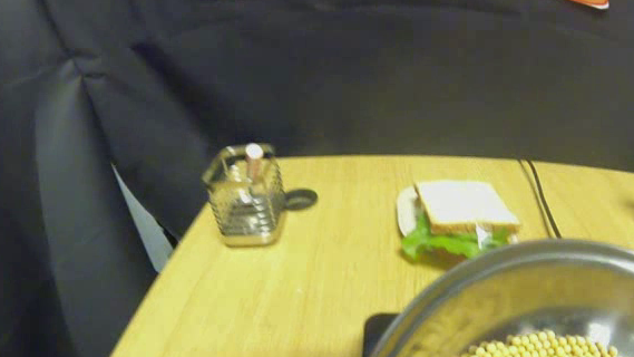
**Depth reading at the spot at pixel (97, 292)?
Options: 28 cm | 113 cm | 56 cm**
56 cm

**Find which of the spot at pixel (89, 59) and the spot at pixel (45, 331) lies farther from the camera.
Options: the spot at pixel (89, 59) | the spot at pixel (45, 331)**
the spot at pixel (89, 59)

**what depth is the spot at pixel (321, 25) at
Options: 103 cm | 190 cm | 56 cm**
56 cm

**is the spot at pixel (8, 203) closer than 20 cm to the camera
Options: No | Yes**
No

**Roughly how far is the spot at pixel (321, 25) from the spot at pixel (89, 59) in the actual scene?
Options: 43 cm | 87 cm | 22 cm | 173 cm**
43 cm

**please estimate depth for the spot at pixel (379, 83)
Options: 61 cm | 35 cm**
61 cm

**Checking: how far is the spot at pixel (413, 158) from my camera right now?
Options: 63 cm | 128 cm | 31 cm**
63 cm

